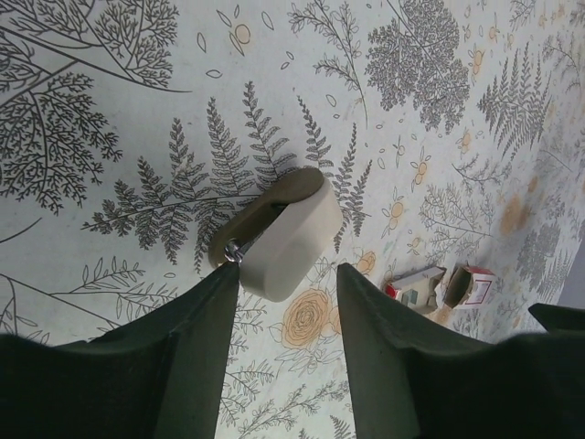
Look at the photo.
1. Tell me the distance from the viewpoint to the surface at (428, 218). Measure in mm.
Approximately 280 mm
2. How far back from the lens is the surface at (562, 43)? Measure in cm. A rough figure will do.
Approximately 35 cm
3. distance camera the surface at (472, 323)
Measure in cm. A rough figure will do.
Approximately 40 cm
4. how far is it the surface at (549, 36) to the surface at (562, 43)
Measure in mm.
Approximately 38 mm
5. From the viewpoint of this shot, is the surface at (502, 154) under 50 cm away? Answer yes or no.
Yes
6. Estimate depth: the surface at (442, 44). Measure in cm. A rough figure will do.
Approximately 23 cm
